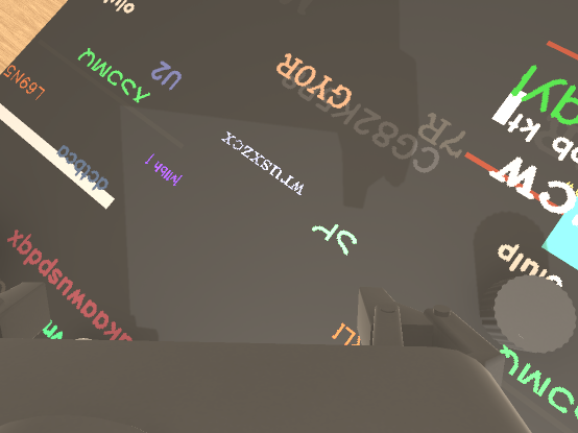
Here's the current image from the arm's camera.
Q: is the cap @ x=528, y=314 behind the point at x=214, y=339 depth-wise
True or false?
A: false
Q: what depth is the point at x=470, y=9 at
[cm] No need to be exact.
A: 21 cm
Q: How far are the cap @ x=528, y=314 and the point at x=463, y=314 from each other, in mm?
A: 25 mm
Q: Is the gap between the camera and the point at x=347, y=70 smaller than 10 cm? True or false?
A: false
